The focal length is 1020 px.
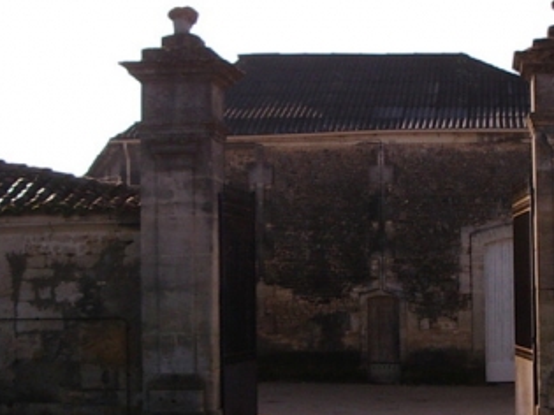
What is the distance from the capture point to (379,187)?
1971cm

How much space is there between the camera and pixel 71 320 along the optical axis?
1097 centimetres

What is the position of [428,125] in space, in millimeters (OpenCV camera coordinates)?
(2931, -1594, 19733)

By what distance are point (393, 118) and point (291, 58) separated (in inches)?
166

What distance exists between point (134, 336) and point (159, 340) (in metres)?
0.49

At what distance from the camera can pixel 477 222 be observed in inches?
759

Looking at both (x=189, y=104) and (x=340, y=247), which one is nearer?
(x=189, y=104)

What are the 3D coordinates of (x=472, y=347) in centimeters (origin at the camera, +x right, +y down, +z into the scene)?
(367, 264, 1900)

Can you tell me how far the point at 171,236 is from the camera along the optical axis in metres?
10.4

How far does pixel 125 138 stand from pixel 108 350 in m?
10.6

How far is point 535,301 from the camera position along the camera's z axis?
991 cm

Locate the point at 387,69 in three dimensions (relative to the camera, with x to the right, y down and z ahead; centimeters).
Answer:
(246, -307, 2272)

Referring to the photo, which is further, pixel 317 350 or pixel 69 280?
pixel 317 350

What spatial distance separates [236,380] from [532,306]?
3.16 m

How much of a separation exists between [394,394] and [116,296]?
7994 mm

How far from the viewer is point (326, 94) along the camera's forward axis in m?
21.9

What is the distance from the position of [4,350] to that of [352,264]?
379 inches

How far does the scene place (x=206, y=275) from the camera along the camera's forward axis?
10.3 metres

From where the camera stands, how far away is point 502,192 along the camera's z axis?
19.2 m

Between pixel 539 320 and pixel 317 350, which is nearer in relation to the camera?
pixel 539 320

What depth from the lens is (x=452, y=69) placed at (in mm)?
22183
